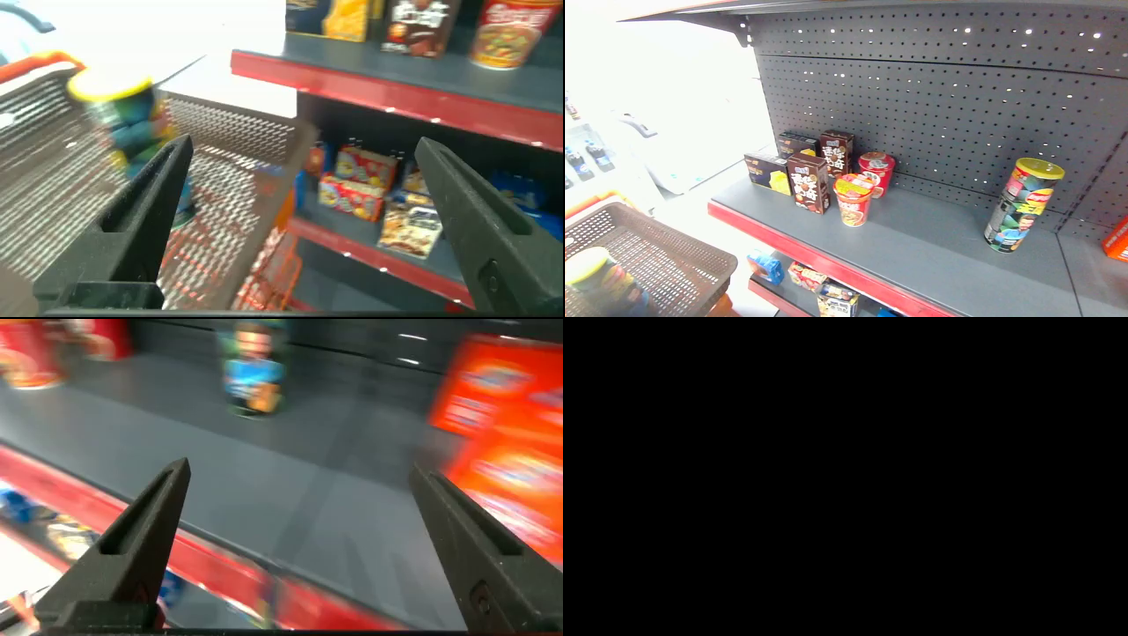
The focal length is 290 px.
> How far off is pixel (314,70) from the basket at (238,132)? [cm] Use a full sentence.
The Euclidean distance from the basket at (238,132) to pixel (314,70) measures 15.6cm.
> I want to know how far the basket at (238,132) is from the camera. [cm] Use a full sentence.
The basket at (238,132) is at a depth of 46.5cm.
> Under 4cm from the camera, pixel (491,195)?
nope
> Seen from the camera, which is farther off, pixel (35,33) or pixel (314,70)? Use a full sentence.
Between pixel (314,70) and pixel (35,33), the one that lies farther from the camera is pixel (35,33).
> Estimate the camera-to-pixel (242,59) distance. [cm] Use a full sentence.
Pixel (242,59) has a depth from the camera of 49.0cm.
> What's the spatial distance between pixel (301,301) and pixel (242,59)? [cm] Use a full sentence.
The distance separating pixel (301,301) and pixel (242,59) is roughly 72.3cm.
